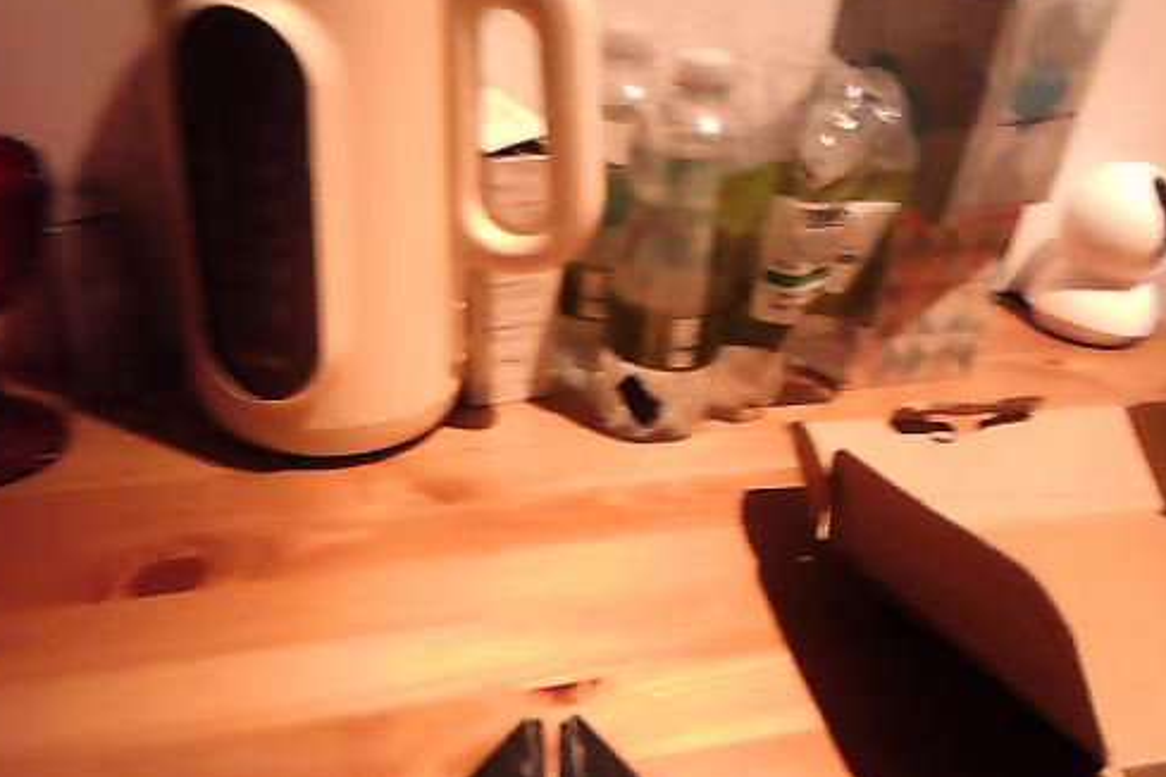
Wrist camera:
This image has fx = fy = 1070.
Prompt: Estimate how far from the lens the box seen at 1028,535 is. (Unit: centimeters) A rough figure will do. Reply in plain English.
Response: Measured from the camera, the box seen at 1028,535 is 54 cm away.

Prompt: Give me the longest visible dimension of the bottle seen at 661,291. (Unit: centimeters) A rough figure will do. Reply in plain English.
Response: A ruler laid along the bottle seen at 661,291 would read about 20 cm.

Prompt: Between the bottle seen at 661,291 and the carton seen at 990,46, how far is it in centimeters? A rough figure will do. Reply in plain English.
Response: Going straight from the carton seen at 990,46 to the bottle seen at 661,291 covers 20 cm.

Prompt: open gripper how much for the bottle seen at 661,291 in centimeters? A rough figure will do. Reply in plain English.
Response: The real-world width of the bottle seen at 661,291 is close to 5 cm.

